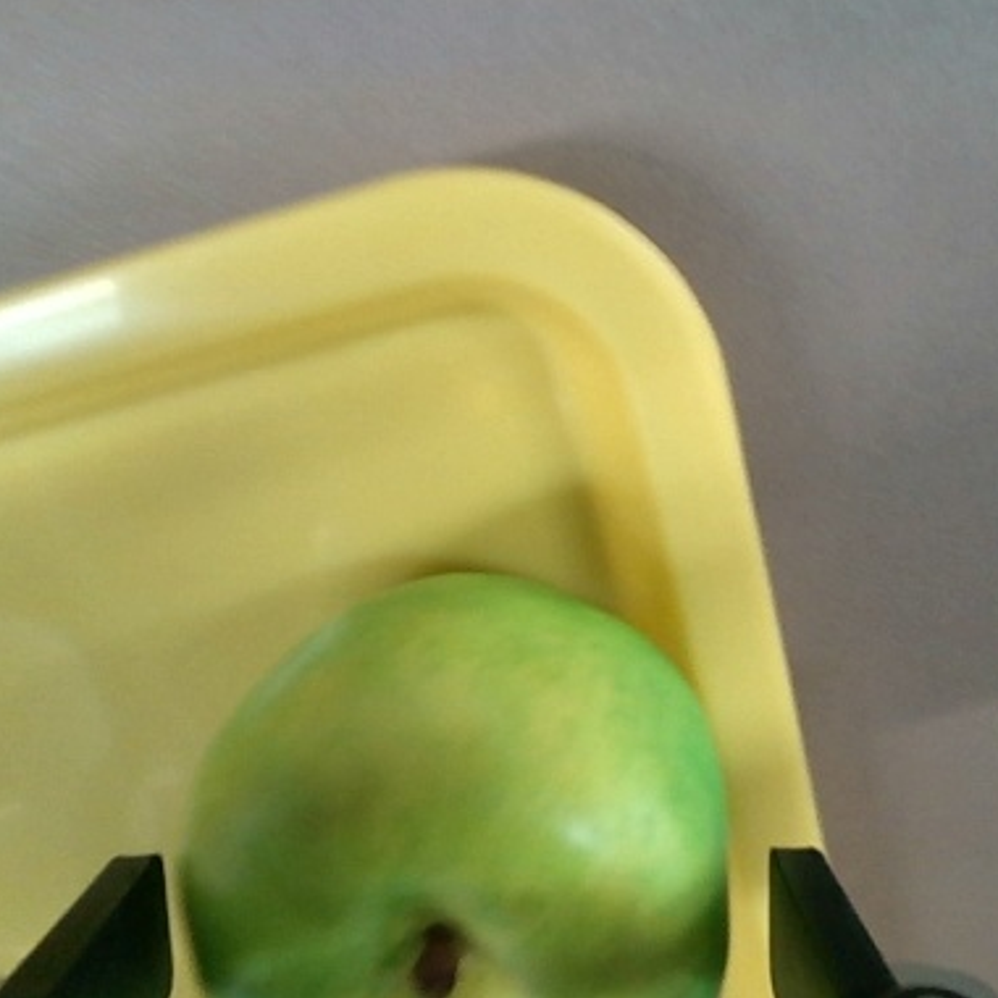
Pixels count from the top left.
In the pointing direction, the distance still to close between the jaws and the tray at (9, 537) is 19 millimetres.
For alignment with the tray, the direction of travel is left.
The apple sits 39 millimetres from the gripper's fingertips.
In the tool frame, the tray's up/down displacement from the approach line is 52 millimetres up.
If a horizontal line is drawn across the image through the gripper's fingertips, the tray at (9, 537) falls above it.
